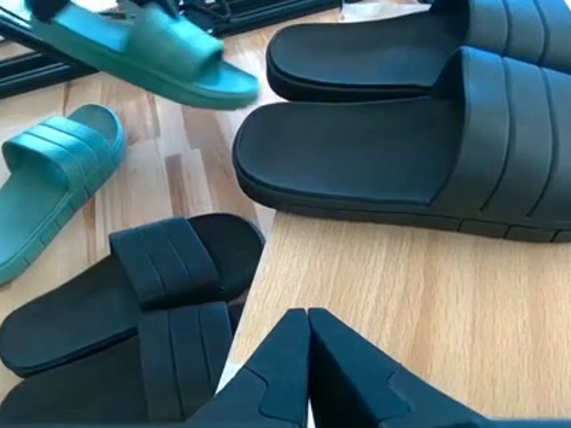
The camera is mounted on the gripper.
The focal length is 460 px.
<question>So how far away from us is the black slide at pixel x=364, y=61 in this picture? I need it in mm.</question>
<answer>around 327 mm</answer>
<question>do i go right to grab the black slide at pixel x=364, y=61?</question>
<answer>yes</answer>
<question>Am I supposed to move up or down in my camera frame to point at the black slide at pixel x=364, y=61?</question>
<answer>up</answer>
